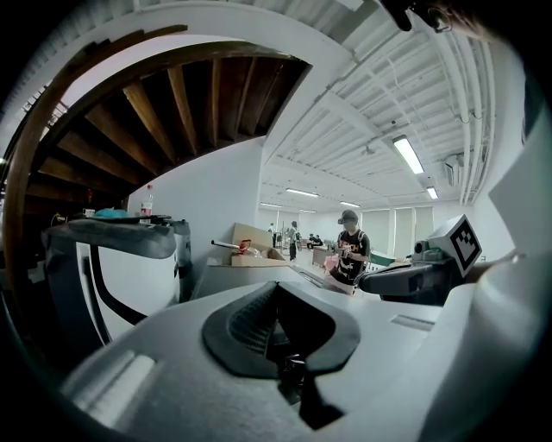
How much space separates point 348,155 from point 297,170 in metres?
1.191

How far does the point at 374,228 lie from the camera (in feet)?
16.911

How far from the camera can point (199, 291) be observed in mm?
452

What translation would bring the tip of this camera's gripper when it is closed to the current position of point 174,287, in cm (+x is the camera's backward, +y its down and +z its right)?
(-41.4, 30.4, -52.5)

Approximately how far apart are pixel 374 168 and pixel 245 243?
3.320m

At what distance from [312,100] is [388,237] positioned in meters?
6.096

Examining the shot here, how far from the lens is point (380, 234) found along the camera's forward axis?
488.5cm

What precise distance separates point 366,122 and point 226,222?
7.645ft

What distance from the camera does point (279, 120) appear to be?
1.391 metres

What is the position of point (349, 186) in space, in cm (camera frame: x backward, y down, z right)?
(-385.5, -106.1, 243.2)

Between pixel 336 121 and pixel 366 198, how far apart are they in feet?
14.807

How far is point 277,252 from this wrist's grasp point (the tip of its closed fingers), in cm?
158.7

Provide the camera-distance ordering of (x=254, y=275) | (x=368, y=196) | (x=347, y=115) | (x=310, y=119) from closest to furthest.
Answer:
(x=254, y=275) → (x=347, y=115) → (x=310, y=119) → (x=368, y=196)

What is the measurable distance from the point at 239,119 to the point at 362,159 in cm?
250.1

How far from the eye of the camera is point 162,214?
4.458 ft

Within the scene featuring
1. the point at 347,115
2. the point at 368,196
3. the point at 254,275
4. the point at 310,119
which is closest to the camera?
the point at 254,275

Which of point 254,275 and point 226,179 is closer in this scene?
point 254,275

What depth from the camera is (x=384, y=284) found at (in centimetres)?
12.8

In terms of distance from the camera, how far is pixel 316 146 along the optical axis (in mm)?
2203

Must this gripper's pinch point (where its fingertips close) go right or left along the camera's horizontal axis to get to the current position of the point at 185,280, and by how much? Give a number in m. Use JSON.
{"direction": "left", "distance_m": 0.870}

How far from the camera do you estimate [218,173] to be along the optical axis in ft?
5.483

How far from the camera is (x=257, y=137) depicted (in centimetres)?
190.9

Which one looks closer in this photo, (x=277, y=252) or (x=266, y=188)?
(x=277, y=252)

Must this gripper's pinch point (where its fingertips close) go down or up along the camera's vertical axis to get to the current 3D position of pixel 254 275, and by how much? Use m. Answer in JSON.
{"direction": "down", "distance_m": 0.280}

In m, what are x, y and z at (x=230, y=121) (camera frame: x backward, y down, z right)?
(-1.257, -1.125, -0.515)

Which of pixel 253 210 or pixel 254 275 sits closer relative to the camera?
pixel 254 275

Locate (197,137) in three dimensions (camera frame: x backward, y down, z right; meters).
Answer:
(-1.282, -0.974, -0.941)
